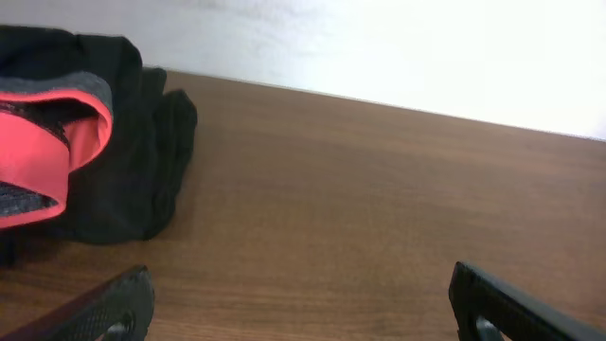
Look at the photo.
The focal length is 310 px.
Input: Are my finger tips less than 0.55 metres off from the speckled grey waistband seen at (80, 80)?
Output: yes
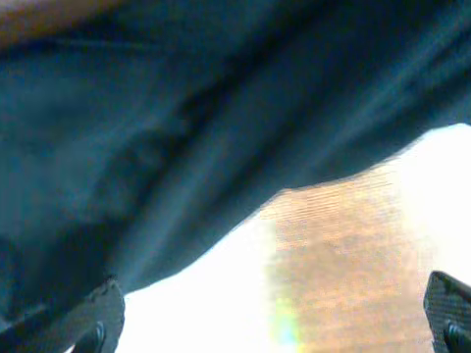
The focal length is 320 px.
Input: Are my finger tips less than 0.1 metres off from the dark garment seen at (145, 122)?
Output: yes
